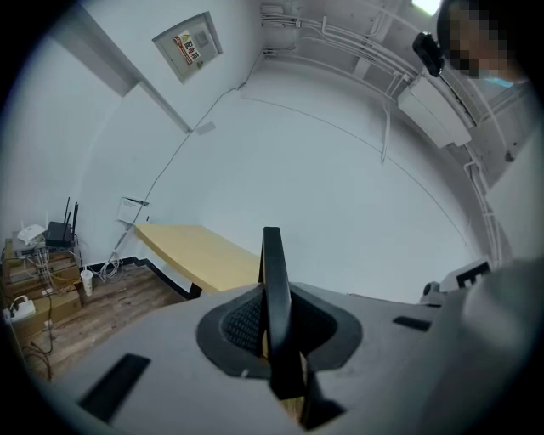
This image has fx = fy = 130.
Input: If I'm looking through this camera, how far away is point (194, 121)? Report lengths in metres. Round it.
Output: Roughly 0.89 m.
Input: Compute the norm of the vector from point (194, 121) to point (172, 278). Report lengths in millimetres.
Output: Best guess: 1477 mm.
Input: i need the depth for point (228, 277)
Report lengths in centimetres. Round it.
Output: About 47 cm.
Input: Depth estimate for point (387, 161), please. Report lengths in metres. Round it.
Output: It's 0.98 m away.
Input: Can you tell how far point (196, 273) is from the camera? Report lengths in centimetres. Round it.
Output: 39 cm from the camera.
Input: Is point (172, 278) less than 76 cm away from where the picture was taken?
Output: no
